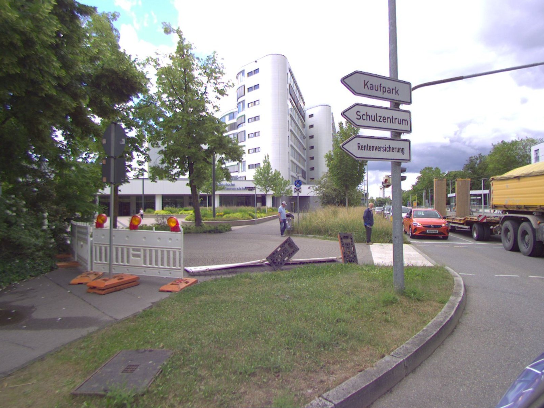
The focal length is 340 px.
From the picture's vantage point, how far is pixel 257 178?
126ft

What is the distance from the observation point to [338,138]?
24.9 metres

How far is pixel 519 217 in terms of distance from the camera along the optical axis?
12.7 meters

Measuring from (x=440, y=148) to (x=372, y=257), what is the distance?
5121 mm

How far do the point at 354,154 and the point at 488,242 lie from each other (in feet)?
40.6

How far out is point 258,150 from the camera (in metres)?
71.3

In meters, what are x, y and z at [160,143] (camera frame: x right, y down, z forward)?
(-7.41, -3.90, 22.31)

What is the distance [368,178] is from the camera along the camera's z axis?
41774 millimetres

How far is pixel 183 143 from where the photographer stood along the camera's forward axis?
18723 millimetres

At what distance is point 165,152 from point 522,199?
60.3 feet

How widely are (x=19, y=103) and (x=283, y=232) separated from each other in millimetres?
12608

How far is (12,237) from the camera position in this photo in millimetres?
7272

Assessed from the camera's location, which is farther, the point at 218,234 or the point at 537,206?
the point at 218,234

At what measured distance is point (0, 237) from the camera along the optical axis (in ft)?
25.4

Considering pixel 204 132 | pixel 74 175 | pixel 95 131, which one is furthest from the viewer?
pixel 204 132

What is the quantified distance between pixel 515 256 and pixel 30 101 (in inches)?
524

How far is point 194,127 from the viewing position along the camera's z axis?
19.7 metres

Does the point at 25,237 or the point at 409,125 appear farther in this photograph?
the point at 25,237

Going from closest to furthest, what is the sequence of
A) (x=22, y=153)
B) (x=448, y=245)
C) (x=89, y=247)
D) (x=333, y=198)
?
(x=89, y=247), (x=22, y=153), (x=448, y=245), (x=333, y=198)

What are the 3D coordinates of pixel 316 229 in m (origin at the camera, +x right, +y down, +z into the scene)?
(2.32, 1.29, 17.56)

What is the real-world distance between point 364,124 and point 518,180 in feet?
31.3

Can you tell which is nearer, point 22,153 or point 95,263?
point 95,263

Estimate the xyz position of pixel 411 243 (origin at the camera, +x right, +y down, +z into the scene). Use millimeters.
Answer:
(5478, 1492, 13407)
